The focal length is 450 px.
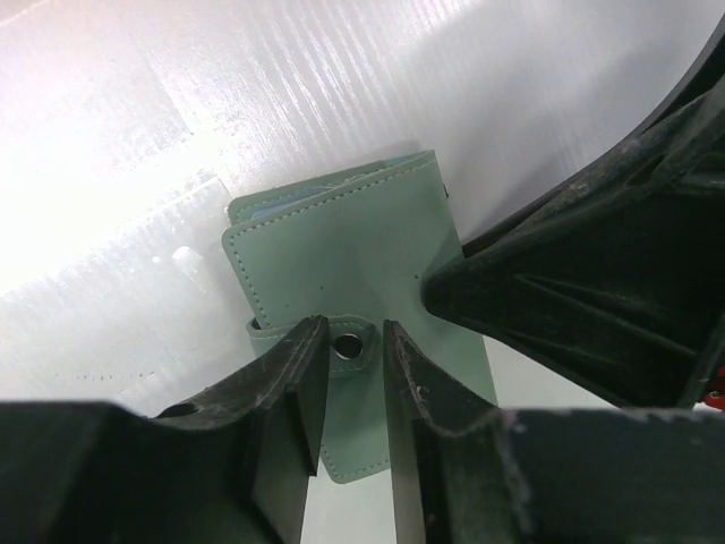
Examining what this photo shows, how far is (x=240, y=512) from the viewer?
0.065 m

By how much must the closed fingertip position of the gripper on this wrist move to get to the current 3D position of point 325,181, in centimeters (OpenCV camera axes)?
(-1.0, -5.0, 0.8)

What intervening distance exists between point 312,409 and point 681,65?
19.9 cm

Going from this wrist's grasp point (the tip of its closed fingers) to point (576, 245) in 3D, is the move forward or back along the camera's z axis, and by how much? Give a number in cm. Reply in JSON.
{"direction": "back", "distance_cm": 3.3}

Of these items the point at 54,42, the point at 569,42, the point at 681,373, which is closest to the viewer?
the point at 681,373

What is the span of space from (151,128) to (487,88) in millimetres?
119

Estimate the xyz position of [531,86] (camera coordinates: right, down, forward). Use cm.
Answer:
(6.3, -7.2, 16.8)

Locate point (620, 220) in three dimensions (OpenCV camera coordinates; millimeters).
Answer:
(61, -14, 107)

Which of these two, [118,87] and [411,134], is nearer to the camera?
[118,87]

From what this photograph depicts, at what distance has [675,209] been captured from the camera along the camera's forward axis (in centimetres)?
9.8

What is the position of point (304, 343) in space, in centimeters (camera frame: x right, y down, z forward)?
(-1.6, 1.8, 11.5)

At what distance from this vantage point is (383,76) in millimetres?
156

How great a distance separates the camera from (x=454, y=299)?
148 mm

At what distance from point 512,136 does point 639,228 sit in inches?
3.10

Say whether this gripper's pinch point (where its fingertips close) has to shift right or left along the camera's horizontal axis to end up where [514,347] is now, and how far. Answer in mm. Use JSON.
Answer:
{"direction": "right", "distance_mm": 51}

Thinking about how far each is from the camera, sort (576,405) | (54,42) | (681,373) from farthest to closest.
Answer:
(576,405) → (54,42) → (681,373)

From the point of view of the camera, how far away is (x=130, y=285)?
0.152 meters

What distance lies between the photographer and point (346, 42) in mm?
151

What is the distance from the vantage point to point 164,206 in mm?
149

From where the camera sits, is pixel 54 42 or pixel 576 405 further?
pixel 576 405

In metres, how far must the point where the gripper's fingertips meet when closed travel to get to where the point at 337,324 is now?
0.006

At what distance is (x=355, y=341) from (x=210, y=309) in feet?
0.176

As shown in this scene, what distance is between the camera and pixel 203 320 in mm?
159

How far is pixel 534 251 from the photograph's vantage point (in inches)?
4.92

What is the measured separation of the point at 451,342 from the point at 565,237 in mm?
64
